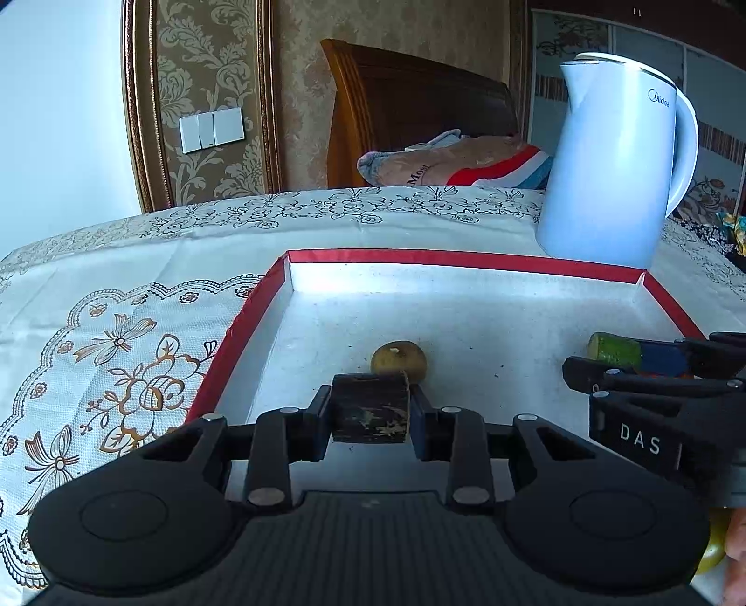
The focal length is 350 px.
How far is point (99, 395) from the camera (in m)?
0.173
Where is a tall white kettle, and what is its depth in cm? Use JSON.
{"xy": [611, 157], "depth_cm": 25.1}
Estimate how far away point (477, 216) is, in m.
0.416
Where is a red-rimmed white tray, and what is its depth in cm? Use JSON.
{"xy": [465, 258], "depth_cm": 25.2}
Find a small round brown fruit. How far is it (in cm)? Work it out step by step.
Position in the image: (398, 360)
Opposite edges: (374, 352), (427, 367)
Size in the image = √((427 - 374)² + (367 - 352)²) = 55 px
Real size ≈ 2.9 cm
Depth = focal length · real size / size in the image = 350 · 2.9 / 55 = 18.5 cm
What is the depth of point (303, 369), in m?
0.201
